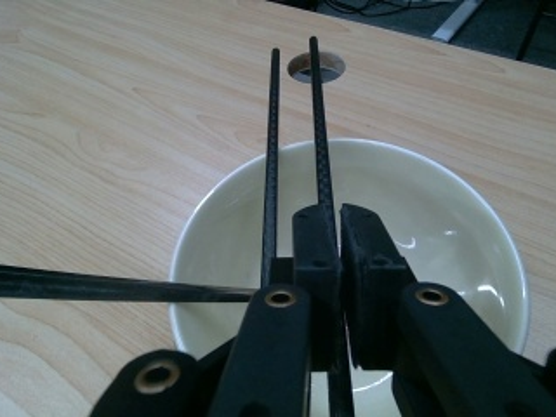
The vector from the bowl seen at (463, 235) to the surface at (32, 398) has a length of 20.9 cm.
The vector from the surface at (35, 247) to the surface at (325, 284) has a length of 22.5 cm.
The vector from the surface at (473, 89) to the surface at (108, 238) has a length of 28.6 cm.
The vector from the surface at (384, 129) to the surface at (134, 285) has a length of 21.0 cm.
The scene depth at the bowl seen at (463, 235) is 14.7 cm.
The surface at (325, 284) has a depth from the camera of 7.5 cm.
From where the picture was taken, the surface at (108, 238) is about 23.5 cm away.
The z-distance from the camera to the surface at (32, 398) is 18.3 cm.
